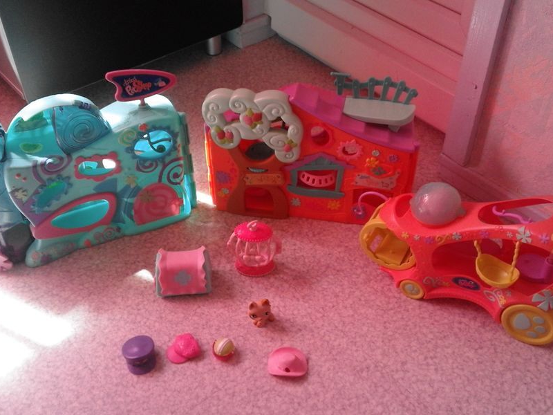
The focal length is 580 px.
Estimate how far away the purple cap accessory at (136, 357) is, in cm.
73.3
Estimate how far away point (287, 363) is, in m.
0.72
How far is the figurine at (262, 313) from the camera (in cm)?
78.0
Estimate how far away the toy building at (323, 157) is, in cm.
90.4
